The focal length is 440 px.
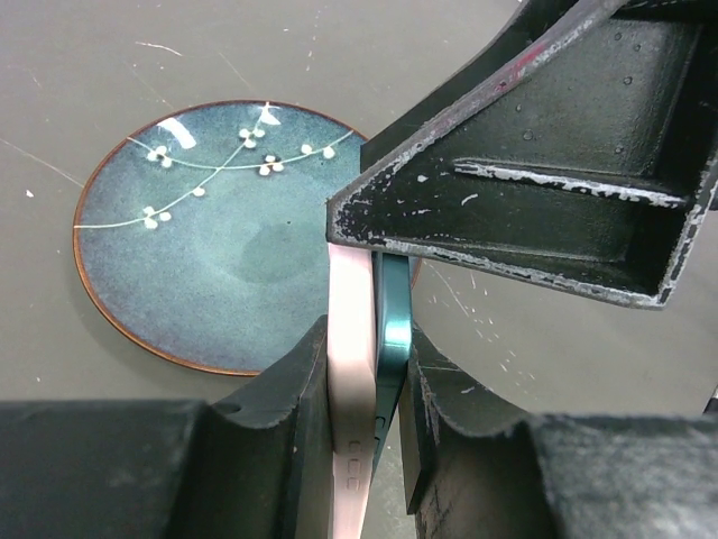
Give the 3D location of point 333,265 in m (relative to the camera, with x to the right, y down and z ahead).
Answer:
(-0.009, -0.001, 0.123)

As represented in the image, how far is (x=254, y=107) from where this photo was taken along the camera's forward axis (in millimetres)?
325

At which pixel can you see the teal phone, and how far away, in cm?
[393, 326], 10.6 cm

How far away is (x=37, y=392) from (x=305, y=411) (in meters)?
0.217

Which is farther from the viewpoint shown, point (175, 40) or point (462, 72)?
point (175, 40)

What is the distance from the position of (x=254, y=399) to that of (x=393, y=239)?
5.2cm

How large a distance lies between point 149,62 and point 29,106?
0.322ft

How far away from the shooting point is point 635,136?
3.67 inches

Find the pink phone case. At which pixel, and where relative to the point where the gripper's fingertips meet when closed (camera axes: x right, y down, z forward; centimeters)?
(350,372), offset (-0.4, 0.5, -4.3)

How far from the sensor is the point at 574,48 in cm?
8.8

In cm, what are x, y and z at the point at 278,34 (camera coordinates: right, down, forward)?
(-8.4, -23.0, 42.5)

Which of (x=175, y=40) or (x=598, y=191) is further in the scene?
(x=175, y=40)

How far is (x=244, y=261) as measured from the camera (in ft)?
0.906

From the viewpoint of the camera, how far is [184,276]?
0.856 ft

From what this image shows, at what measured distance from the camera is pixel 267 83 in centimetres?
38.3

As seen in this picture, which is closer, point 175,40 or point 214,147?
point 214,147

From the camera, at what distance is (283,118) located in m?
0.329

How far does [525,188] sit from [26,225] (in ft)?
0.984

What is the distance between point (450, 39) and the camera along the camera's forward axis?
1.581 ft
